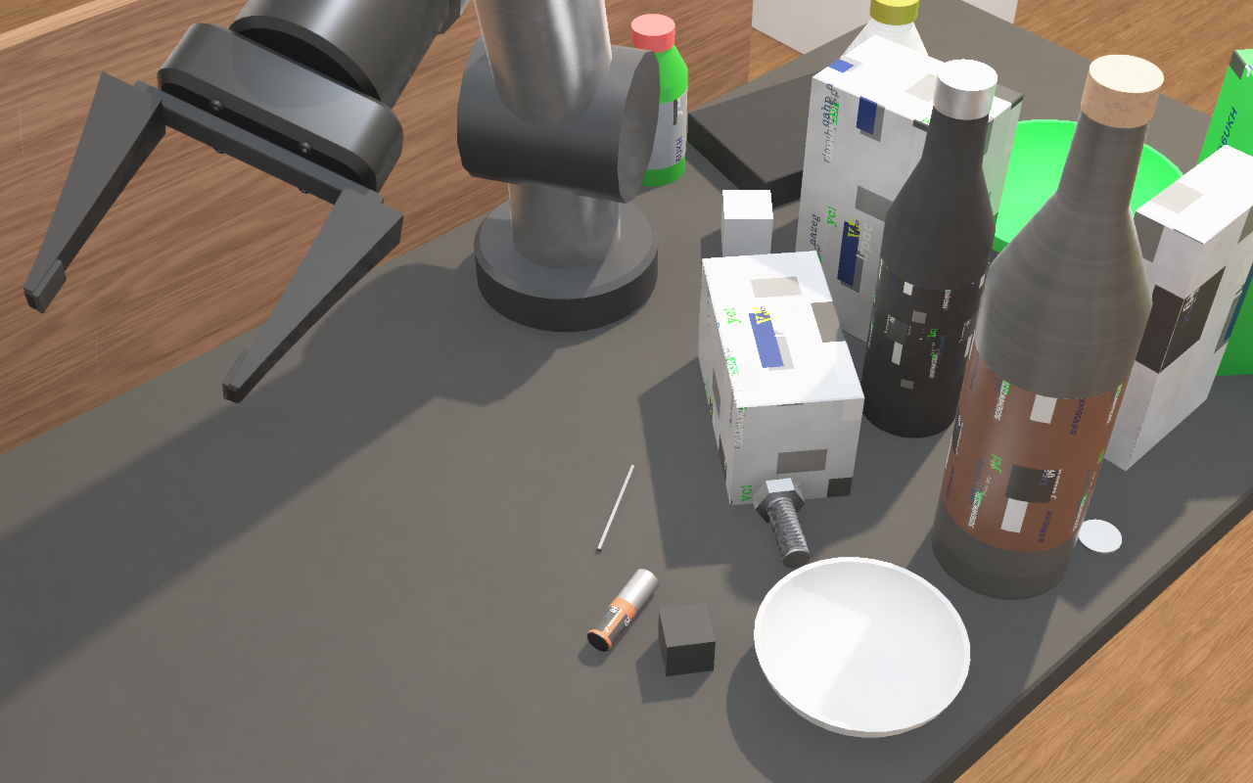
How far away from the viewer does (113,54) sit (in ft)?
3.384

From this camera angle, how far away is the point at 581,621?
0.771m

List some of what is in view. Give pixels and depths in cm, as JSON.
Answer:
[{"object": "bottle", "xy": [1051, 355], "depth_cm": 66.2}, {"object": "coin", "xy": [1099, 536], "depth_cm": 81.1}]

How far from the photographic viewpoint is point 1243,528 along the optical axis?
6.069 feet

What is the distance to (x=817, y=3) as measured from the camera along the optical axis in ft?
8.532

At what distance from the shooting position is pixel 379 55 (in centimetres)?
51.8

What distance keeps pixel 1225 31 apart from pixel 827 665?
2.404 m

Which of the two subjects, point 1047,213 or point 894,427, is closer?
point 1047,213

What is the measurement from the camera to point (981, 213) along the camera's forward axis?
2.534 ft

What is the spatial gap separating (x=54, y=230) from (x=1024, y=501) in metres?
0.474

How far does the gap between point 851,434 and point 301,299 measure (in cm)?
39.2

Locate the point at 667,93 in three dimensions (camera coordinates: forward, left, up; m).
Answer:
(1.007, -0.028, 0.207)

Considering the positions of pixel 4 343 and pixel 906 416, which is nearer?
pixel 906 416

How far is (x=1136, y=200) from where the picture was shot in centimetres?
102.0

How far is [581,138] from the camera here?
848 mm

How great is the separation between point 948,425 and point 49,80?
65.5 centimetres

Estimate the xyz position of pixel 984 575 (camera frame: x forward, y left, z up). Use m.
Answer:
(0.773, -0.191, -0.098)

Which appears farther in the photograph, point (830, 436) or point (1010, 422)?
point (830, 436)
